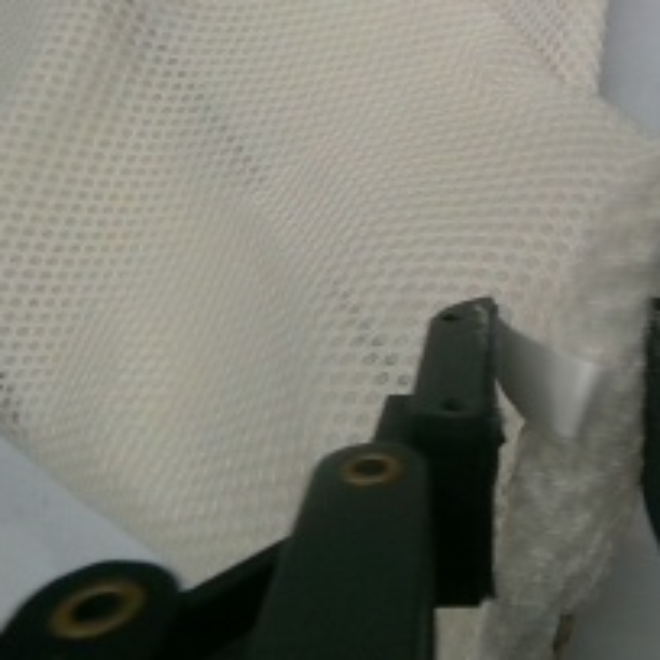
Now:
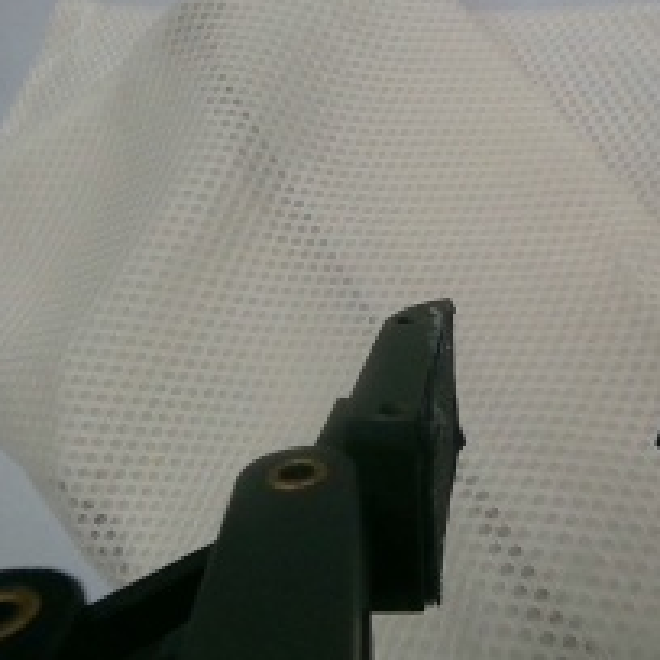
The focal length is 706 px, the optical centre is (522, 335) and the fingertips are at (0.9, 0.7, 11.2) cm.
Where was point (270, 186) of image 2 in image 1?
[139, 43]
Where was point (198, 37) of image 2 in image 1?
out of view
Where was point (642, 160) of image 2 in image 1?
out of view
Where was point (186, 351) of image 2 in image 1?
[64, 209]
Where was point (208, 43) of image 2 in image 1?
out of view
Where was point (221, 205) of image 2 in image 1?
[89, 63]
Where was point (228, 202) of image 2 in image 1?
[95, 59]
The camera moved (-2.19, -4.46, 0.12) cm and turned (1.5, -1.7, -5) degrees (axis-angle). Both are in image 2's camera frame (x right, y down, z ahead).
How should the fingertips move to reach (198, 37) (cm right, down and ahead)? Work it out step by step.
Match in image 1: out of view, so can't triangulate
Depth by eye ≈ 24.6 cm
Right of the camera ≈ -11.4 cm
Down from the camera ≈ -10.5 cm
Offset = (right, down, depth) − fingertips = (-11.4, -10.5, 24.6) − (0.9, 0.7, 11.2) = (-12.3, -11.2, 13.4) cm
If I closed now, would that point be between the fingertips? no
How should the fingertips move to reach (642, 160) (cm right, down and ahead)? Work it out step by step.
Match in image 1: out of view, so can't triangulate
Depth by eye ≈ 21.9 cm
Right of the camera = (x − centre x) × depth / focal length = (642 − 522) × 21.9 / 706 = 3.7 cm
Down from the camera = (y − centre y) × depth / focal length = (160 − 335) × 21.9 / 706 = -5.4 cm
Offset = (right, down, depth) − fingertips = (3.7, -5.4, 21.9) − (0.9, 0.7, 11.2) = (2.8, -6.1, 10.7) cm
If I closed now, would that point be between the fingertips? no
